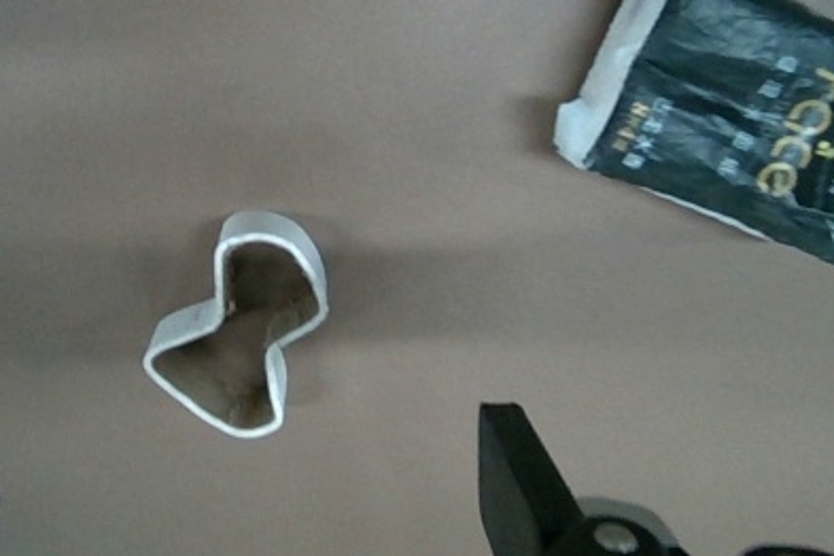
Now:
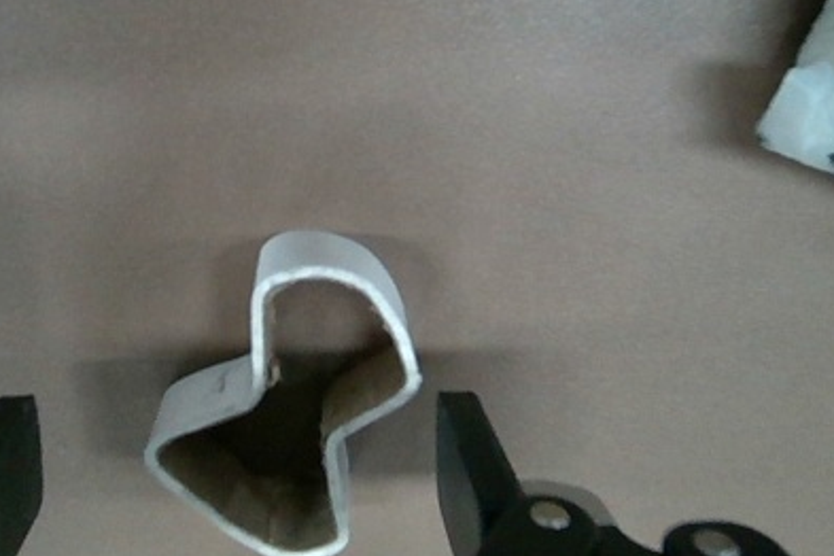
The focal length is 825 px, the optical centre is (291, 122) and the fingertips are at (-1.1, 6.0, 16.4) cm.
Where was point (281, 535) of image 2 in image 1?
[237, 419]
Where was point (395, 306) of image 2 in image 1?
[311, 257]
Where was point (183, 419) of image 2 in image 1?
[169, 337]
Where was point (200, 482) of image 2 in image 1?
[181, 382]
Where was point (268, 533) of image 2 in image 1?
[228, 417]
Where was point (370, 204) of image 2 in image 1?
[297, 191]
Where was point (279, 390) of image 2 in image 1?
[234, 316]
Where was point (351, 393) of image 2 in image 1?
[283, 320]
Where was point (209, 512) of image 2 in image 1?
[187, 402]
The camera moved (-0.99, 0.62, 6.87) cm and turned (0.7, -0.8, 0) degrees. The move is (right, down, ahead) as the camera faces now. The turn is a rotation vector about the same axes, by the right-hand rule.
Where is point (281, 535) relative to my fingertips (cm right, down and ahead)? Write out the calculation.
In image 1: (237, 419)
Lens distortion: small
With the camera's turn undone = (237, 419) rotated by (-0.7, 0.8, 0) degrees = (248, 430)
Disparity in y = 430 − 535 = -105 px
Pixels from centre = 430 − 122 = 308 px
Depth = (focal length × move down − pixels from centre × move ahead) ÷ disparity = (825 × 0.62 − 308 × 6.87) ÷ (-105) = (511.5 − 2115.96) ÷ (-105) = -1604.46 ÷ (-105) = 15.3 cm
Right of the camera = (x − centre x) × depth ÷ focal length = (281 − 291) × 15.3 ÷ 825 = -0.2 cm
Down from the camera = (y − centre y) × depth ÷ focal length = (535 − 122) × 15.3 ÷ 825 = 7.7 cm
From the fingertips = (right, down, depth) − fingertips = (-0.2, 7.7, 15.3) − (-1.1, 6.0, 16.4) = (0.9, 1.7, -1.1) cm
If I closed now, would that point be between the fingertips? maybe
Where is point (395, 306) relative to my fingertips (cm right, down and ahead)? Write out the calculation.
In image 1: (311, 257)
Lens distortion: small
With the camera's turn undone = (311, 257) rotated by (-0.7, 0.8, 0) degrees = (323, 267)
Disparity in x = 323 − 395 = -72 px
Pixels from centre = 323 − 291 = 32 px
Depth = (focal length × move right − pixels from centre × move ahead) ÷ disparity = (825 × (-0.99) − 32 × 6.87) ÷ (-72) = (-816.75 − 219.84) ÷ (-72) = -1036.59 ÷ (-72) = 14.4 cm
Right of the camera = (x − centre x) × depth ÷ focal length = (395 − 291) × 14.4 ÷ 825 = 1.8 cm
Down from the camera = (y − centre y) × depth ÷ focal length = (306 − 122) × 14.4 ÷ 825 = 3.2 cm
From the fingertips = (right, down, depth) − fingertips = (1.8, 3.2, 14.4) − (-1.1, 6.0, 16.4) = (2.9, -2.8, -2.0) cm
If I closed now, would that point be between the fingertips? no
